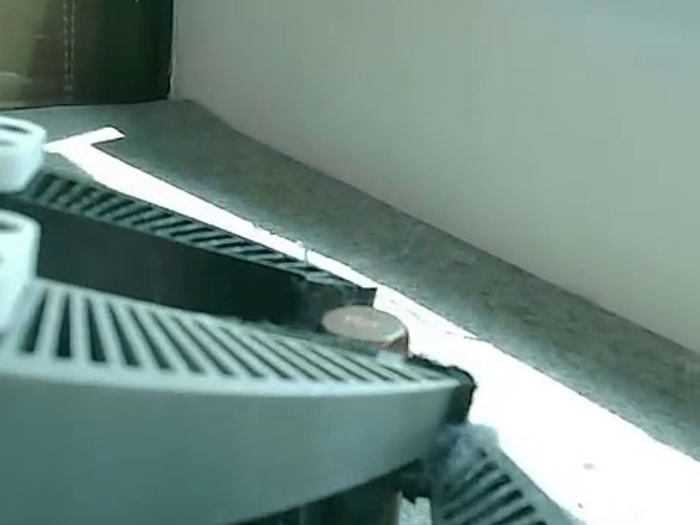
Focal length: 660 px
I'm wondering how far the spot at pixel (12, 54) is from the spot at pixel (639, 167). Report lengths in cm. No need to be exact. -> 59 cm or so.
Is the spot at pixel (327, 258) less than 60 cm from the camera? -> Yes.
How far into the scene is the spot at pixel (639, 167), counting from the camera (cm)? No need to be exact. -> Depth: 45 cm.
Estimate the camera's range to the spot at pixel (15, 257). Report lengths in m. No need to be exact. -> Its depth is about 0.07 m.
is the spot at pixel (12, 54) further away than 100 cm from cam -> No.
